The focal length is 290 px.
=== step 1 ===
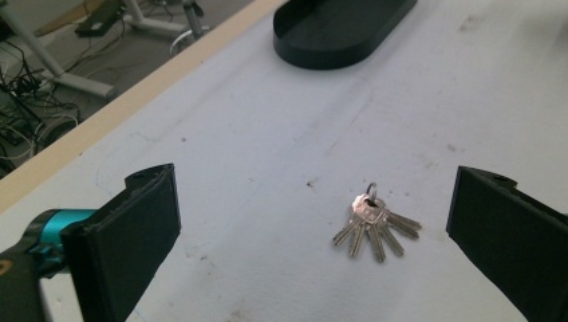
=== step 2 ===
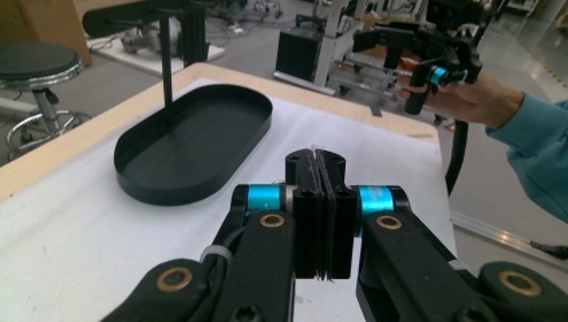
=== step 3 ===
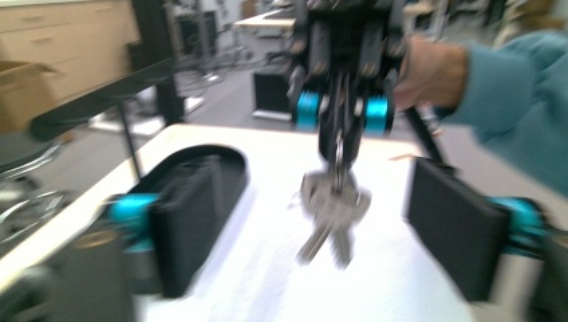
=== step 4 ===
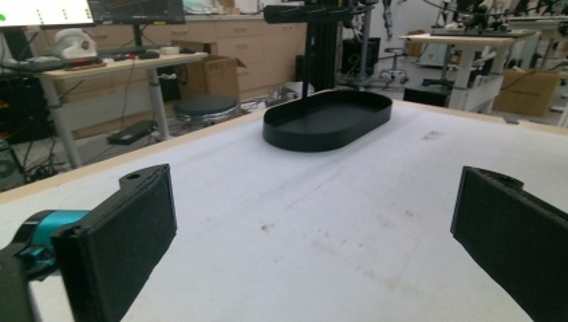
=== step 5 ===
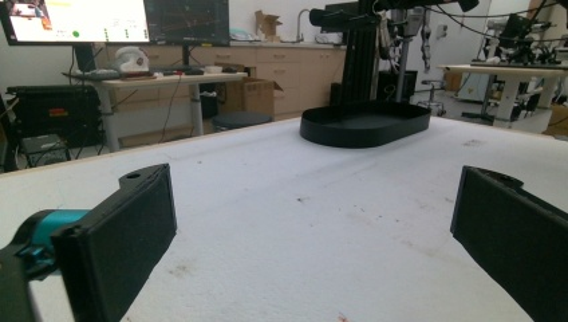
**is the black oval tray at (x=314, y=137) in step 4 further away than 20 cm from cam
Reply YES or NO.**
YES.

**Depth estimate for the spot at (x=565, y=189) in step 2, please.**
33.1 cm.

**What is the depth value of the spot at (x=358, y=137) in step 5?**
42.8 cm.

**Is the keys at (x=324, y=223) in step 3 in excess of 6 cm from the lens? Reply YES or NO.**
YES.

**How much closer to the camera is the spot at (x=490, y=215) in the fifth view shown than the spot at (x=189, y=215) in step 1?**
19.6 cm.

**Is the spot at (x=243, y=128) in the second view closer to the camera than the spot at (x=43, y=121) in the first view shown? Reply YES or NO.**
YES.

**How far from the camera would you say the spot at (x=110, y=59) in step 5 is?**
174.4 cm.

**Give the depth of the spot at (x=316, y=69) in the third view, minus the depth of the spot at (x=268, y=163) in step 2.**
-28.6 cm.

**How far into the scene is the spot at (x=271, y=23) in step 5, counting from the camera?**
298.6 cm.

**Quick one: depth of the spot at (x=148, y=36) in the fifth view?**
163.7 cm.

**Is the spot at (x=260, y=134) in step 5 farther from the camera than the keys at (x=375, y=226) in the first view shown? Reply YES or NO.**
YES.

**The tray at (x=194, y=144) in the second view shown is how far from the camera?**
44.8 cm.

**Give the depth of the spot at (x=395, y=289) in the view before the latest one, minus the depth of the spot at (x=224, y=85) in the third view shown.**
-288.4 cm.

